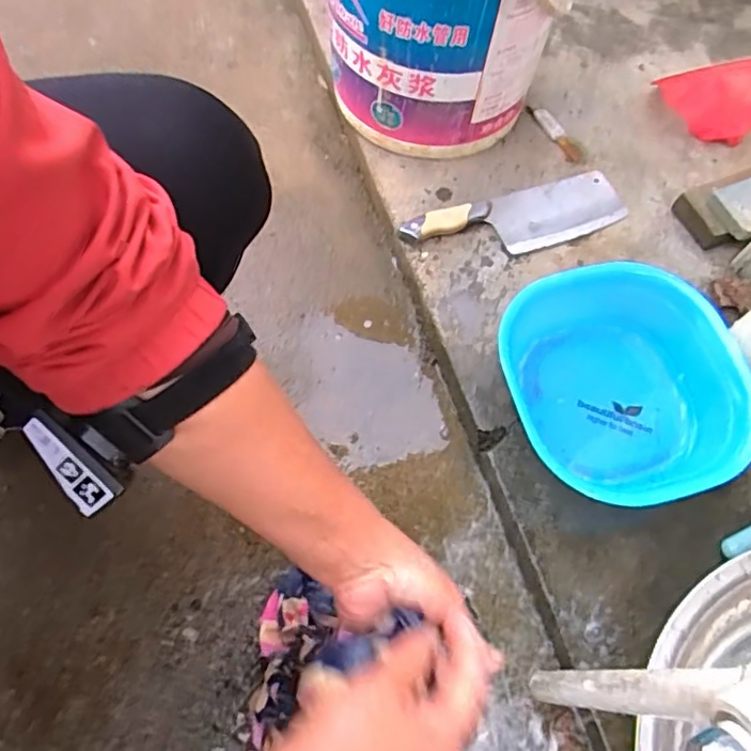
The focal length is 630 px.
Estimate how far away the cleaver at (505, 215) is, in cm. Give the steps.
Edges: (402, 239), (612, 186)
Real size ≈ 27.0 cm
Apparent size = sqrt((612 - 402)^2 + (239 - 186)^2) = 217 px
Depth = focal length * real size / apparent size = 630 * 27.0 / 217 = 78.4 cm
